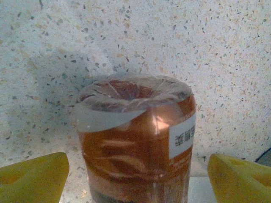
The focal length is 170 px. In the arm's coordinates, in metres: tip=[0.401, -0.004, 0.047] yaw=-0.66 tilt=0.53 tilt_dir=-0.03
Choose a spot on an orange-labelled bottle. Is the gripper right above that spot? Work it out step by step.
Orange-labelled bottle: at (135, 144)
Spot straight below the gripper: (137, 161)
Gap right in the picture ≈ -0.010 m
Gap up in the picture ≈ 0.021 m
Picture right, in the arm's axes = (cos(yaw), sin(yaw)) = (cos(-0.66), sin(-0.66)) = (0.790, -0.613)
Picture up, in the arm's axes = (-sin(yaw), cos(yaw)) = (0.613, 0.790)
Move = gap right × picture right + gap up × picture up = -0.010 × (0.790, -0.613) + 0.021 × (0.613, 0.790) = (0.005, 0.023) m
Goal = tip + move = (0.401, -0.004) + (0.005, 0.023) = (0.406, 0.019) m
Distance to move = √(0.005² + 0.023²) = 0.024 m
Lined up (within 0.02 m)? 0.024 ≥ 0.02, so no
